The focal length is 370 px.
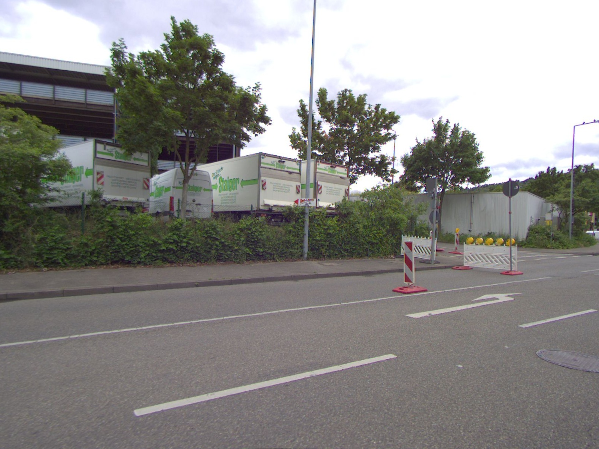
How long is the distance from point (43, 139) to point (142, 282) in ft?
17.8

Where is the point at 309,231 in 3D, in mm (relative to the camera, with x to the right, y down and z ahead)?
(384, 298, 15510)

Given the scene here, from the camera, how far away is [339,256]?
15751 mm

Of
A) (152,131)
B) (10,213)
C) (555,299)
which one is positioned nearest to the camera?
(555,299)

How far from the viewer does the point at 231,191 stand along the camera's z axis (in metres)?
17.9

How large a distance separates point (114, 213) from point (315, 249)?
26.2 feet

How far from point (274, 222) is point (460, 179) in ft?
80.3

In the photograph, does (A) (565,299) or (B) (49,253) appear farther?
(B) (49,253)

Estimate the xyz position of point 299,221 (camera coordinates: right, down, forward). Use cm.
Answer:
(0, -11, 1525)

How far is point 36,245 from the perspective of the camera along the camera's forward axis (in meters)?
9.98

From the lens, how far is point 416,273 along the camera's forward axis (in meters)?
12.4

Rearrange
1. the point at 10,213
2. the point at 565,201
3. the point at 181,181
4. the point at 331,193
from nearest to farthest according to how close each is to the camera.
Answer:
the point at 10,213
the point at 181,181
the point at 331,193
the point at 565,201

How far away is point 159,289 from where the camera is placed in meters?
8.24

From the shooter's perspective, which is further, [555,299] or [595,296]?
[595,296]

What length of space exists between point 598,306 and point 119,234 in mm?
12161

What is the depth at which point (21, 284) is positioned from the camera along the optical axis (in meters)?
7.46

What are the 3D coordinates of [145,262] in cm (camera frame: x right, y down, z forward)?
(-478, 115, 1121)

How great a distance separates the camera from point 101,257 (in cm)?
1095

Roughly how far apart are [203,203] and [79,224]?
5.00 meters

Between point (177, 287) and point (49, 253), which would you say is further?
point (49, 253)

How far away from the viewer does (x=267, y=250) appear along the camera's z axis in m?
14.4

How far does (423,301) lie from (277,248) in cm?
774

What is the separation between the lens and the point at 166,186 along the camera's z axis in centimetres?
1546
